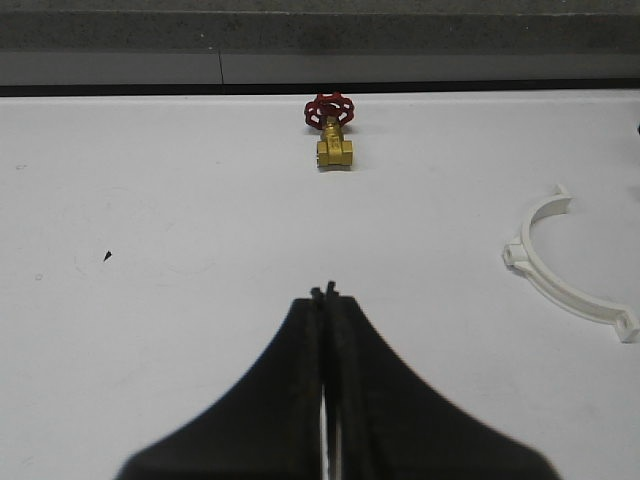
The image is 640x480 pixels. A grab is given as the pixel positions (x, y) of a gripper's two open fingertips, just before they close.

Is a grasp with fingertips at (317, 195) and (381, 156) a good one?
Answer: No

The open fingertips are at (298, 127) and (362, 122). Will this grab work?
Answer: Yes

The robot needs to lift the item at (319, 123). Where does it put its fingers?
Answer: [[310, 138], [350, 133]]

